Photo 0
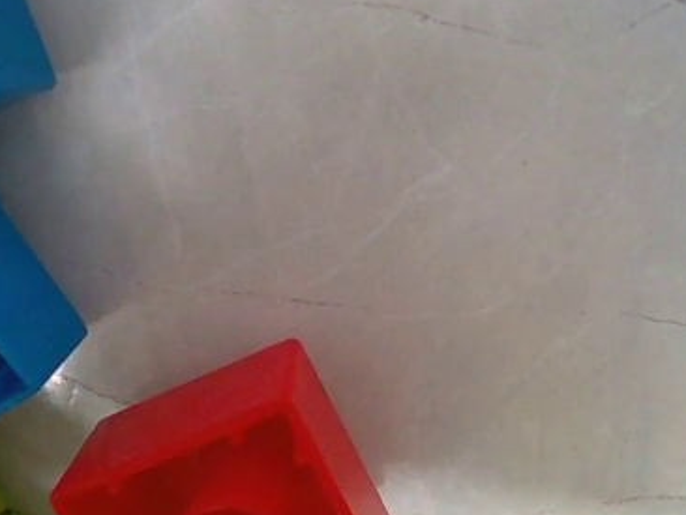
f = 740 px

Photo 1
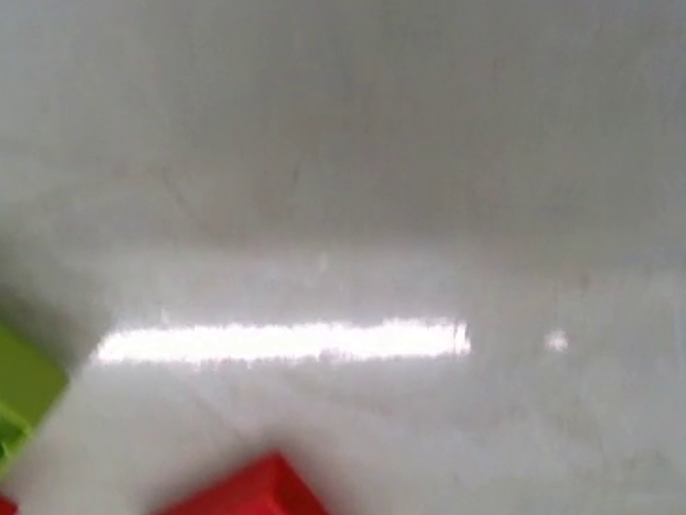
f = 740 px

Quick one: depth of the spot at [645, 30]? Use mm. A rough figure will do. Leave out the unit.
124
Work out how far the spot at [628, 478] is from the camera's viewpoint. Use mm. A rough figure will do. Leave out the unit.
152
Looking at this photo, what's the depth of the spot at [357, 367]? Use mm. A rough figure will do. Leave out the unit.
145
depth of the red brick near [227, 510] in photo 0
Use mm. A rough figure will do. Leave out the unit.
84
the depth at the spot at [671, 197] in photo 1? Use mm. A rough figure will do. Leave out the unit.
133
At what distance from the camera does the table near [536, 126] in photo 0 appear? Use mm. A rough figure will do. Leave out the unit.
95
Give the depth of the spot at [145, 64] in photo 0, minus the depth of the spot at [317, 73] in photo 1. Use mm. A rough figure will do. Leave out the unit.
-34
